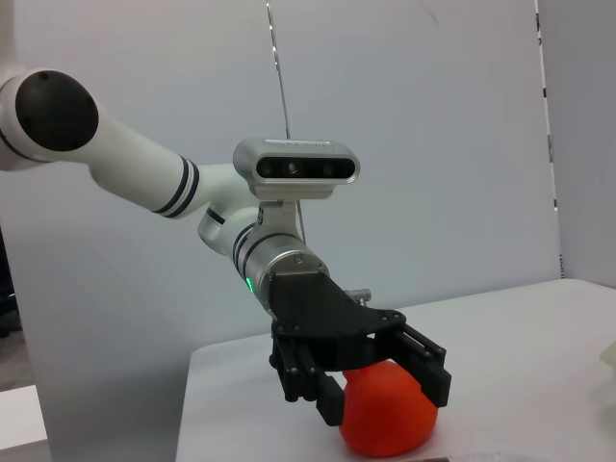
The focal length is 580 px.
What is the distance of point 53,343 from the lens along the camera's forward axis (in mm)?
815

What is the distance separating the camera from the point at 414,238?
89.9 cm

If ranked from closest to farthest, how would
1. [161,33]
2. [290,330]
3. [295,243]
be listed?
[290,330] → [295,243] → [161,33]

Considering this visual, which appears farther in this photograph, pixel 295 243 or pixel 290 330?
pixel 295 243

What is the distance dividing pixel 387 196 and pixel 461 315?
205 millimetres

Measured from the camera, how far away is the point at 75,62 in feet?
2.557

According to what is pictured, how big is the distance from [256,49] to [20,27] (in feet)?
0.996

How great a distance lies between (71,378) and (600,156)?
0.796m

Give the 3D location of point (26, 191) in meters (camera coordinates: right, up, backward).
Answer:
(-0.384, 0.055, -0.784)

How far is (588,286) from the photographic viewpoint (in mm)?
871

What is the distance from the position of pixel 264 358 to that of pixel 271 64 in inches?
15.99

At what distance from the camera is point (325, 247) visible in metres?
0.881

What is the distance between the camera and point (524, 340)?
68.5cm

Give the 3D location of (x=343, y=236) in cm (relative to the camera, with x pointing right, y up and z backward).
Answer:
(4.3, -0.6, -88.2)

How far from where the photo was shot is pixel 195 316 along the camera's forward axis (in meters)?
0.851

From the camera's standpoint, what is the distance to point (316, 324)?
0.386m

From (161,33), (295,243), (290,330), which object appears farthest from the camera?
(161,33)

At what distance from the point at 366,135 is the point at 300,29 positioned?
0.576 feet

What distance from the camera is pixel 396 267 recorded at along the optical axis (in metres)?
0.901

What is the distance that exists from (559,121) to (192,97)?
539 mm

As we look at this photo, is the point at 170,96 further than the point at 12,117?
Yes

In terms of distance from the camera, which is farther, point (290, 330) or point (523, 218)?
point (523, 218)

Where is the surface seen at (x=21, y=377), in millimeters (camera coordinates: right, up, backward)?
(-1370, -681, -2753)
